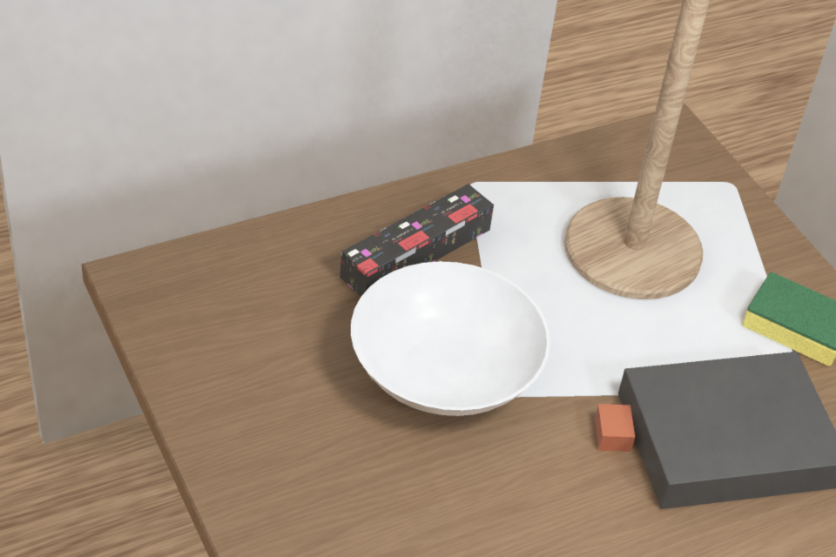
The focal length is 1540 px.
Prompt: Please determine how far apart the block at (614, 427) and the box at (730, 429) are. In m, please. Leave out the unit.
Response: 0.11

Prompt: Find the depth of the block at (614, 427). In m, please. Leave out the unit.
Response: 1.42

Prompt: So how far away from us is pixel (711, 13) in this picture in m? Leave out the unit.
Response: 3.06

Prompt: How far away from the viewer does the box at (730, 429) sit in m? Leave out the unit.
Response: 1.41

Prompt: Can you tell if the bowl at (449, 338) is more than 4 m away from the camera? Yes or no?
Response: No.

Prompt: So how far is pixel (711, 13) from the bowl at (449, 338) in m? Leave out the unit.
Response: 1.75

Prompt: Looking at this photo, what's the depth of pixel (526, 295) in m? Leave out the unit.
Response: 1.49

